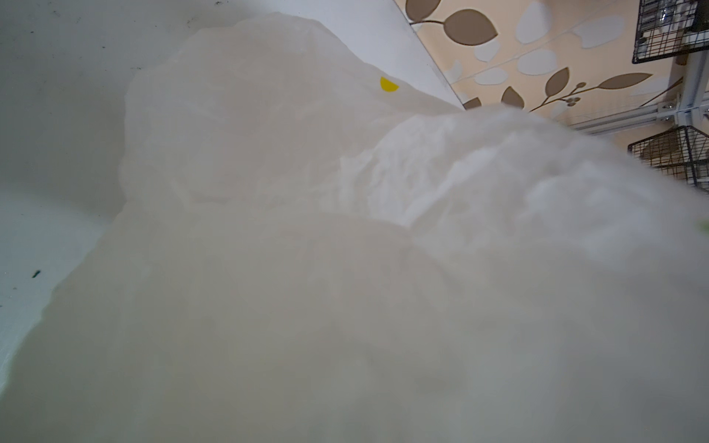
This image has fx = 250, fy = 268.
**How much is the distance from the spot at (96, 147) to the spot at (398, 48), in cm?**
49.3cm or so.

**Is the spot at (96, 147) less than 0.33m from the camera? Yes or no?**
yes

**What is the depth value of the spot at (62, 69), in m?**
Approximately 0.186m.

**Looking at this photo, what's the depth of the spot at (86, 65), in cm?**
The camera is 19.5cm from the spot at (86, 65).

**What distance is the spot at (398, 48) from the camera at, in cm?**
About 49.0cm from the camera.

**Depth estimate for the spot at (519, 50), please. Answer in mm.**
Somewhere near 554mm.

